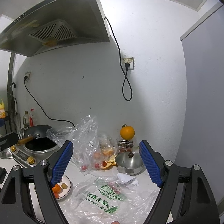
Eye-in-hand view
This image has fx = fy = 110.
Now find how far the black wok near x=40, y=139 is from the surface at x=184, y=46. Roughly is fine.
109 centimetres
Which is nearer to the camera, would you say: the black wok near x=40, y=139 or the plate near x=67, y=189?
the plate
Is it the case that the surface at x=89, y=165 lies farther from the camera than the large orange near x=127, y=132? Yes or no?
no
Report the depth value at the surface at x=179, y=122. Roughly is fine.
73 centimetres
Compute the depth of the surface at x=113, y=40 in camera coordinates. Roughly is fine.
69 centimetres
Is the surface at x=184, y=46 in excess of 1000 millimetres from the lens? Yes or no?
no
